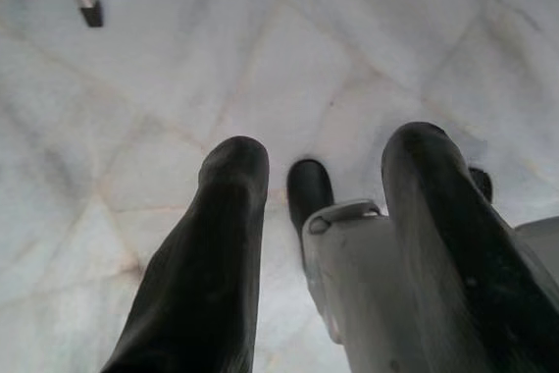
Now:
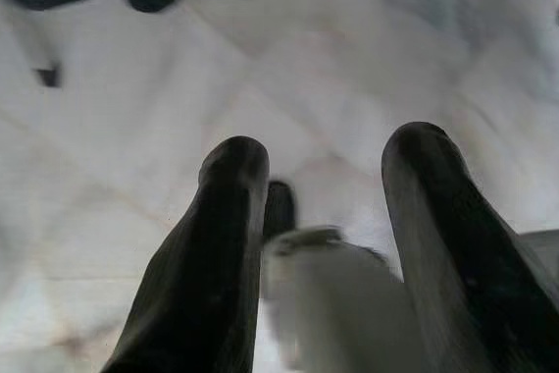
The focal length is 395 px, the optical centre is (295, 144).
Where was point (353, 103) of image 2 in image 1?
[390, 14]
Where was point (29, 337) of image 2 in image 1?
[102, 266]
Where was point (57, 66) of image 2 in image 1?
[98, 4]
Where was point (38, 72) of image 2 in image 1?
[81, 11]
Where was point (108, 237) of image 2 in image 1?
[162, 167]
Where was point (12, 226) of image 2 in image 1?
[74, 163]
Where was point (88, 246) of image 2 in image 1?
[145, 178]
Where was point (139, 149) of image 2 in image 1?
[183, 79]
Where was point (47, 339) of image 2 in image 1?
[118, 267]
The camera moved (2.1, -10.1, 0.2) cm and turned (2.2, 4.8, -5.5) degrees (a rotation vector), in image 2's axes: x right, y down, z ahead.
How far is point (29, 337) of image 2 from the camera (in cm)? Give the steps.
Same point in image 1: (102, 266)
Lens distortion: small
Without the rotation = (102, 266) rotated by (-2.2, -4.8, 5.5) degrees = (44, 267)
Disparity in y = 267 - 337 = -70 px
Pixels from centre = 267 - 144 = 123 px
Depth = (focal length · move down - pixels from centre · move ahead) / disparity = (395 · (-10.1) - 123 · 0.2) / (-70) = (-3989.5 - 24.6) / (-70) = -4014.1 / (-70) = 57.3 cm
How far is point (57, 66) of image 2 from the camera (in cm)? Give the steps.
Same point in image 1: (98, 4)
Lens distortion: small
Without the rotation = (98, 4) rotated by (-2.2, -4.8, 5.5) degrees = (72, -5)
Disparity in y = -5 - 66 = -71 px
Pixels from centre = -5 - 144 = -149 px
Depth = (focal length · move down - pixels from centre · move ahead) / disparity = (395 · (-10.1) - (-149) · 0.2) / (-71) = (-3989.5 - (-29.8)) / (-71) = -3959.7 / (-71) = 55.8 cm
